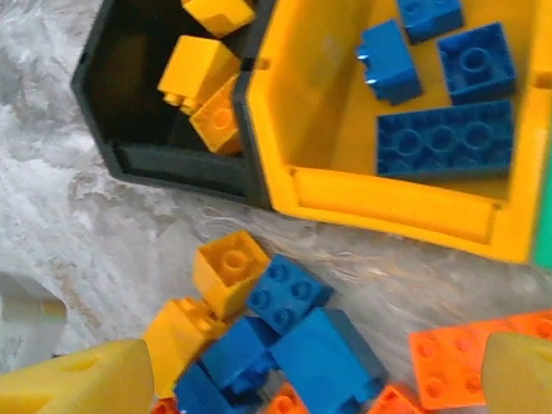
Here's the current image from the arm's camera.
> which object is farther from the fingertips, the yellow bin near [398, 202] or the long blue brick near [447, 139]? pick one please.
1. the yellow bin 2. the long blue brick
2. the long blue brick
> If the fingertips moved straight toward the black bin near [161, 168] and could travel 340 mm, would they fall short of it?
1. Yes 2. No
2. No
